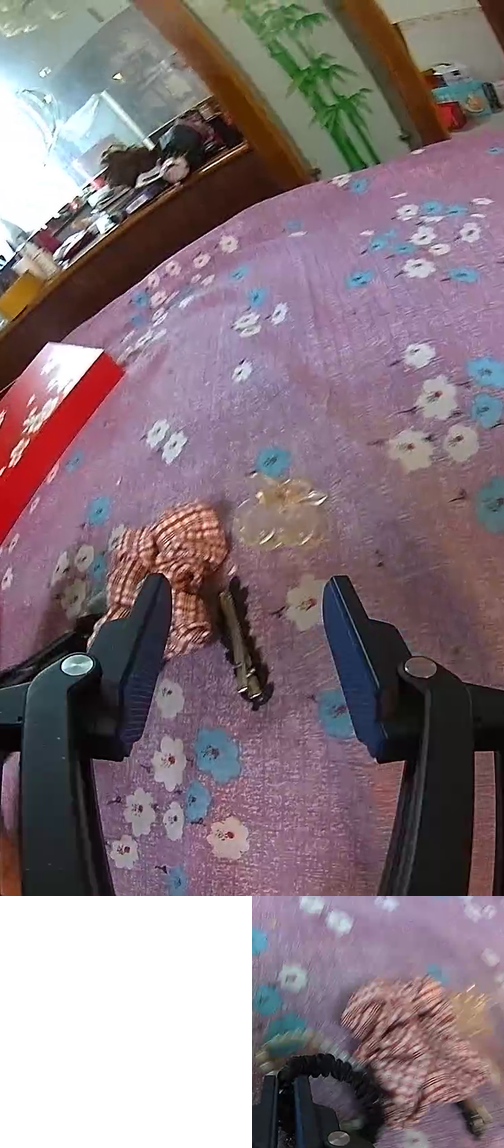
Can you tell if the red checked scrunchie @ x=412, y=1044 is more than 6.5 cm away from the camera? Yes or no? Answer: yes
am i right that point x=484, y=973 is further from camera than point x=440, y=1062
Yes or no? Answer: yes
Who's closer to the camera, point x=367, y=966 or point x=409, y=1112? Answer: point x=409, y=1112
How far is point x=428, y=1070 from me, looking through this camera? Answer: approximately 14.7 cm
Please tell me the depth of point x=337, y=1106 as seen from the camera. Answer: approximately 13.6 cm
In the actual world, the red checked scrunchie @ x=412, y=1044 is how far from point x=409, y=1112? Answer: approximately 3.5 cm
